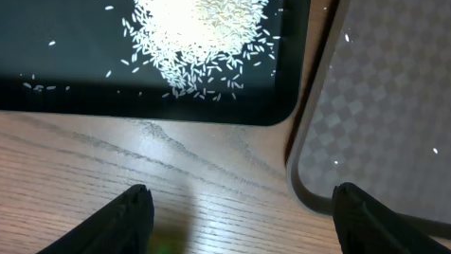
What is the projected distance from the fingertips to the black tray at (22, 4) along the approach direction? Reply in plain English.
0.172 m more.
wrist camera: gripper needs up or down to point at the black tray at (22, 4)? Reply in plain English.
Up, in the camera frame.
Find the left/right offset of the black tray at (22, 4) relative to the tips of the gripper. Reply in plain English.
0.169 m left.
